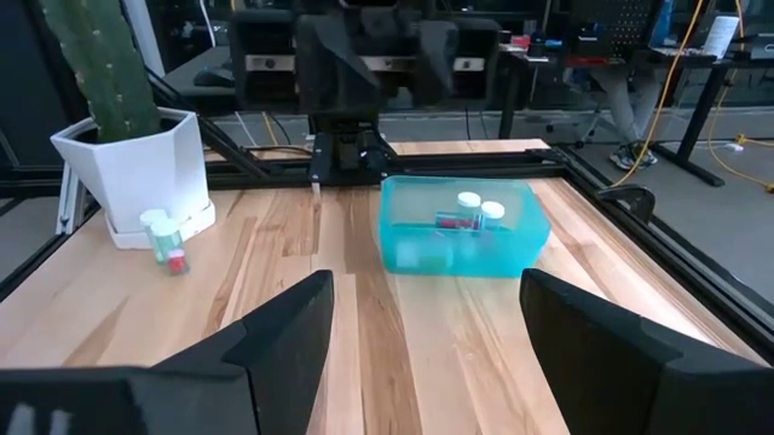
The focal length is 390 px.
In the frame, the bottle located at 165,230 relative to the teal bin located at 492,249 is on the left.
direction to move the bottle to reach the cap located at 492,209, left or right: right
